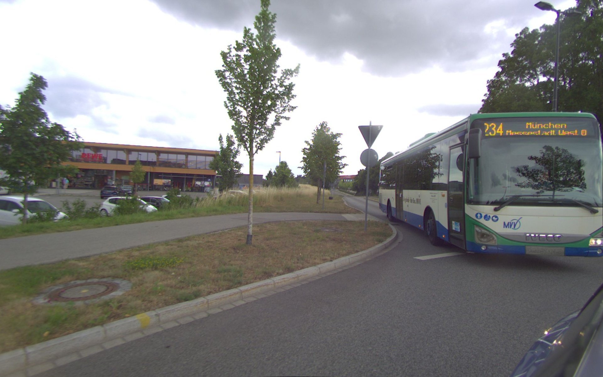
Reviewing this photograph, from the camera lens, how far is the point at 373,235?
29.6 ft

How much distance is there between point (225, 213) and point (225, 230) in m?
5.17

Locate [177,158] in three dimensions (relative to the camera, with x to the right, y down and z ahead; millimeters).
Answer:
(-28185, -6053, 73283)

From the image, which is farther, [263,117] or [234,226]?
[234,226]

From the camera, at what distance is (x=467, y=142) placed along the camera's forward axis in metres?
6.22

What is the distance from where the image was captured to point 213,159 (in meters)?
24.9

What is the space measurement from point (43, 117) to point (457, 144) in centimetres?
1443

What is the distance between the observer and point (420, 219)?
9.71 meters

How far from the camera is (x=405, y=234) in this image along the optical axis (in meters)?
10.2

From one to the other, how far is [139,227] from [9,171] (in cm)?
639

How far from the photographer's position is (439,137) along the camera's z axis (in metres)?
8.08

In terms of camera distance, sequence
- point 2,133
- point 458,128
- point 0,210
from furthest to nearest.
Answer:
point 0,210, point 2,133, point 458,128

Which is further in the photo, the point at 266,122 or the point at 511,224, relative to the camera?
the point at 266,122

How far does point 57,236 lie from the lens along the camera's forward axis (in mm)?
7414

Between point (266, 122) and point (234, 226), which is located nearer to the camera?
point (266, 122)

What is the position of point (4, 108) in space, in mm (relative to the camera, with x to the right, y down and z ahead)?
(-10260, -2572, 10903)

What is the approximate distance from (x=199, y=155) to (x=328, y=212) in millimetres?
52679

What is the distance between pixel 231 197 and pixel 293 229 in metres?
9.35

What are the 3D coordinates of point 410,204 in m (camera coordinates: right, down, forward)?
(3.95, 0.67, 10.93)

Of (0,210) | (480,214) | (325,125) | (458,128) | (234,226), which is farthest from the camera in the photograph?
(325,125)

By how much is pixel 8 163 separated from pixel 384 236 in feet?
41.2

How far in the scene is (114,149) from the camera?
60.0 m

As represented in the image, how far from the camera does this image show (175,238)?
7.63 m
